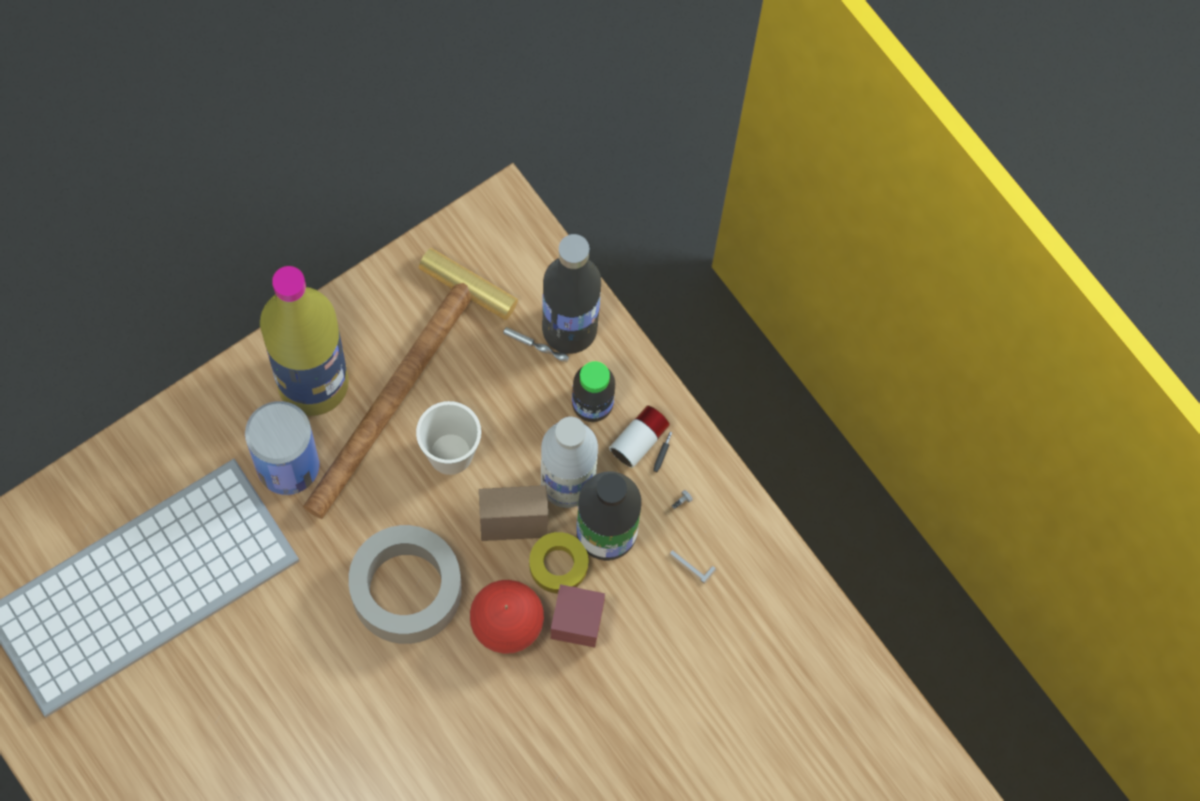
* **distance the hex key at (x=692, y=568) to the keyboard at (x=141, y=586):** 0.57 m.
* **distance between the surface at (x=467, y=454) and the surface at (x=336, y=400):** 0.17 m.
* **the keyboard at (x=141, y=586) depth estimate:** 2.64 m.
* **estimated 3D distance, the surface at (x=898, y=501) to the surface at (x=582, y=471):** 1.12 m.
